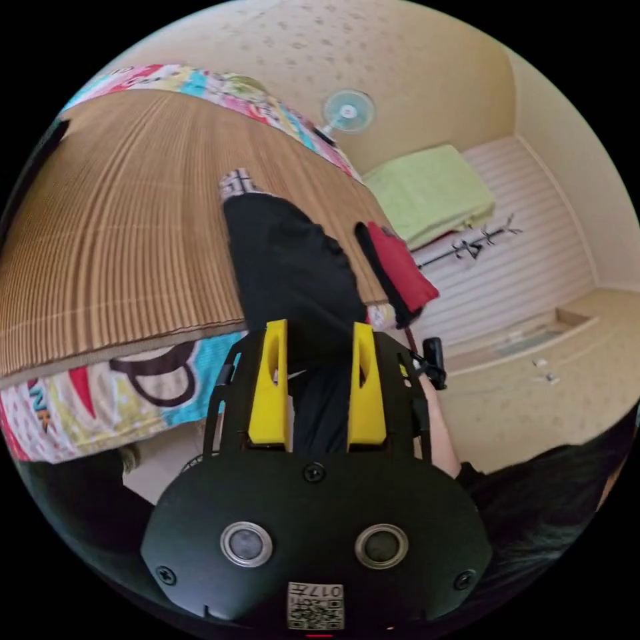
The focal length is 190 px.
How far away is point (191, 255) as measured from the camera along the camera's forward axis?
17.6cm

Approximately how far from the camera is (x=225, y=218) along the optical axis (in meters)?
0.22

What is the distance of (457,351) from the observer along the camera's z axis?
1.96 meters

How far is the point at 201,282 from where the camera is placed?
17.8 centimetres

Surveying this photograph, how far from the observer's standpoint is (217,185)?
0.750 ft

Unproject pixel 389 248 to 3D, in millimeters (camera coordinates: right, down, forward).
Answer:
(228, -266, 593)

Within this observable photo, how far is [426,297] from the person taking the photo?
597 millimetres

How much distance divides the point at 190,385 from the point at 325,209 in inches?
20.78

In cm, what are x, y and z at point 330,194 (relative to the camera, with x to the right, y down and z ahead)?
(2.6, -44.8, 55.2)

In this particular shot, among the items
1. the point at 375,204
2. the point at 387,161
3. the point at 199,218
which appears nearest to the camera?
the point at 199,218

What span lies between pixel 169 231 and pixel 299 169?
0.50 m

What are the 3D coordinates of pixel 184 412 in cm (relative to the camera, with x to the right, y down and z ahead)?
(-13.9, 8.7, 14.7)

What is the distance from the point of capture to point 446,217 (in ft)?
4.63

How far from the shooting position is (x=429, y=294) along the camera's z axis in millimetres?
609

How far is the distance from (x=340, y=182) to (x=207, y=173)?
0.66 meters

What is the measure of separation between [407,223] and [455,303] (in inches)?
43.81

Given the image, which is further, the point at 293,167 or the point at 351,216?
the point at 351,216

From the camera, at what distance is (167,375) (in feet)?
0.43

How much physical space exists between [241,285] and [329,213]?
40.6cm

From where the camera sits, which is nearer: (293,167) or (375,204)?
(293,167)

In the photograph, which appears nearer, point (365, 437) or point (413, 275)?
point (365, 437)

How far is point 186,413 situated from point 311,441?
0.25 metres

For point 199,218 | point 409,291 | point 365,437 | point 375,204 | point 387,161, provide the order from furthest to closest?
point 387,161 > point 375,204 > point 409,291 > point 199,218 > point 365,437
